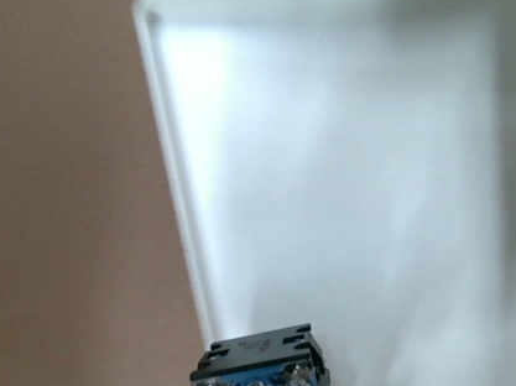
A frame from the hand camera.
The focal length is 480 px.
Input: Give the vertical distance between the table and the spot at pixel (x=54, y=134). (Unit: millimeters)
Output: 0 mm
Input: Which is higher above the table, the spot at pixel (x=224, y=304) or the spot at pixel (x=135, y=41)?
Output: The spot at pixel (x=224, y=304)
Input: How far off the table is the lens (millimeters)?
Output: 325 mm
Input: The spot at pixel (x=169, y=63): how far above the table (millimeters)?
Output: 22 mm
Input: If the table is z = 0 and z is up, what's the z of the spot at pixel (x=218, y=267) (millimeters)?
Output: 28 mm
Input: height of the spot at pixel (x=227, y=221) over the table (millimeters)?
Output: 26 mm
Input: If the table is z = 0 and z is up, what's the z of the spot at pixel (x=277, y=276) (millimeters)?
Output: 30 mm
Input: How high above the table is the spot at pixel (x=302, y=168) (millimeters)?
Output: 29 mm
